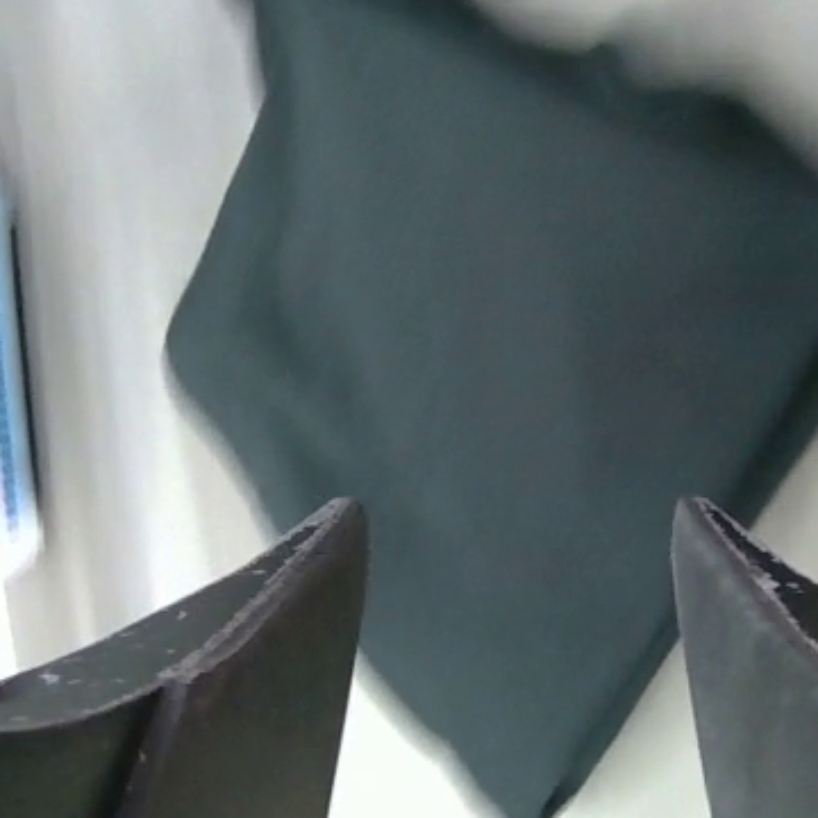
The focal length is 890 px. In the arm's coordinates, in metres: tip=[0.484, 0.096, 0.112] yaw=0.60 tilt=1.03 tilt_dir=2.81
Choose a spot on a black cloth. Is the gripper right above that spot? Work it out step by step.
Black cloth: pixel (519, 296)
Going straight down, the gripper lands at: (782, 451)
Offset right in the picture: about -0.079 m
Offset up in the picture: about 0.036 m
Picture right, in the arm's axes = (cos(yaw), sin(yaw)) = (cos(0.60), sin(0.60)) = (0.825, 0.565)
Picture up, in the arm's axes = (-sin(yaw), cos(yaw)) = (-0.565, 0.825)
Move = offset right * picture right + offset up * picture up = -0.079 * (0.825, 0.565) + 0.036 * (-0.565, 0.825) = (-0.086, -0.015) m
Goal = tip + move = (0.484, 0.096) + (-0.086, -0.015) = (0.398, 0.081) m
Length of the move = sqrt((-0.086)^2 + (-0.015)^2) = 0.087 m
Lined up (within 0.02 m)? 0.087 >= 0.02, so no
